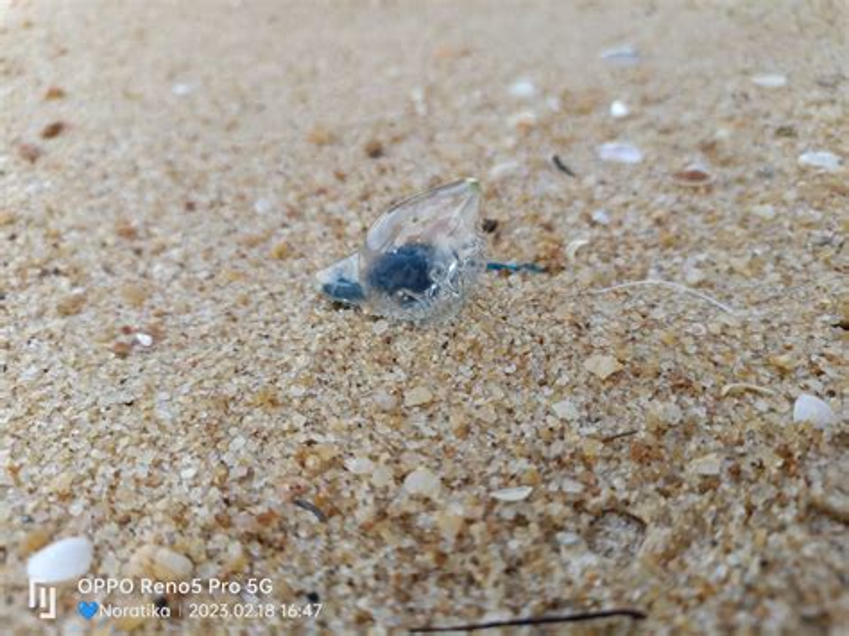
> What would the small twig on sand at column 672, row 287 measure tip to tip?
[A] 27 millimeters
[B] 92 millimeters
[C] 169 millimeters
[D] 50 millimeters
[A]
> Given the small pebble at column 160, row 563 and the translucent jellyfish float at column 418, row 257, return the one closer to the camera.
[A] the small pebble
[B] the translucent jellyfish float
[A]
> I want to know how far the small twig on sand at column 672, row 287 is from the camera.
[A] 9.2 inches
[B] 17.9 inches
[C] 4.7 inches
[A]
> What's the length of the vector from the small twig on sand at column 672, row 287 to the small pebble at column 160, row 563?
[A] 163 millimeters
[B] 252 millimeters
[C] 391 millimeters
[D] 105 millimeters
[D]
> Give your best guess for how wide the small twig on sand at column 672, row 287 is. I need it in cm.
0.1 centimeters
